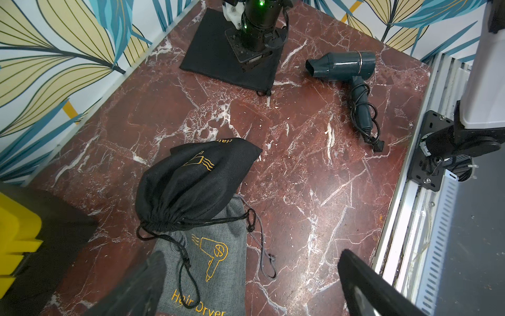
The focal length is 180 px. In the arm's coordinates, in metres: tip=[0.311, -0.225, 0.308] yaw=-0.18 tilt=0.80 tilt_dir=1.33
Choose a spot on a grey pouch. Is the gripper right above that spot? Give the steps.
Grey pouch: pixel (214, 244)
Where the gripper would land: (244, 232)
Error right in the image ≈ -0.048 m
Error up in the image ≈ -0.015 m
Image right, in the arm's axes = (cos(yaw), sin(yaw)) = (cos(-0.18), sin(-0.18)) = (0.984, -0.179)
Image up, in the arm's axes = (-sin(yaw), cos(yaw)) = (0.179, 0.984)
Move = error right · image right + error up · image up = -0.048 · (0.984, -0.179) + (-0.015) · (0.179, 0.984) = (-0.050, -0.006) m
New position = tip + move = (0.311, -0.225) + (-0.050, -0.006) = (0.261, -0.231) m
Distance to move = √((-0.050)² + (-0.006)²) = 0.050 m
Lined up (within 0.02 m)? 0.050 ≥ 0.02, so no
